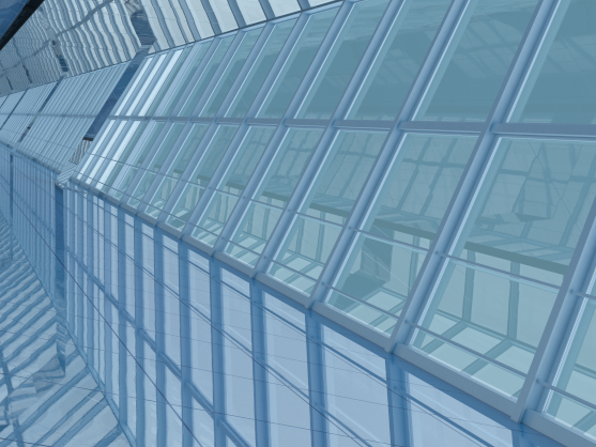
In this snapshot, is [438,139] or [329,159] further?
[438,139]

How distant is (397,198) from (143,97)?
14.0 m

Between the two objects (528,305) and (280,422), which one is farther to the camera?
(528,305)

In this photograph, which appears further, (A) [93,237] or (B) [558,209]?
(B) [558,209]

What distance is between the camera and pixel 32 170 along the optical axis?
98.7 ft

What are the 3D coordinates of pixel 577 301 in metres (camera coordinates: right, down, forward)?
(2.07, 0.51, 7.46)

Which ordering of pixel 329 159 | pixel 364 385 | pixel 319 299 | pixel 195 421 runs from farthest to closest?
1. pixel 329 159
2. pixel 319 299
3. pixel 364 385
4. pixel 195 421

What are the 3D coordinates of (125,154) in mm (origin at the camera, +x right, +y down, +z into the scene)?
(-7402, -2810, 40133)

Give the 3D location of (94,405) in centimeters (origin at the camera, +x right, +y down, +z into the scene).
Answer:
(-94, 79, 467)

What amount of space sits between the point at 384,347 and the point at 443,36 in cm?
400

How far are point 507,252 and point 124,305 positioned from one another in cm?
3505

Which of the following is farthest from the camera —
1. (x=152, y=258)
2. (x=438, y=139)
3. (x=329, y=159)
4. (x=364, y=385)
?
(x=438, y=139)

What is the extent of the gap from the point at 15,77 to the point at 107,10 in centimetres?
3736

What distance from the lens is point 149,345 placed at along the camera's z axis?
6.43m

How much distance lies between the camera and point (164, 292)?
9.19 metres

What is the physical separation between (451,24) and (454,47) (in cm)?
2879

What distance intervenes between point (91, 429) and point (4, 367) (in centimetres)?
84

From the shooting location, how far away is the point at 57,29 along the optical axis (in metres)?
22.7

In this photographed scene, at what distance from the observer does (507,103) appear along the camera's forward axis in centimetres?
945

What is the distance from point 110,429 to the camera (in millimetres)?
4372

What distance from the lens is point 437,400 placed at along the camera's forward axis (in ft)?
24.0

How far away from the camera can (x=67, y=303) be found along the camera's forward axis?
7.20 meters

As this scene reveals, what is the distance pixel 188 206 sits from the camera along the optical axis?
3200cm
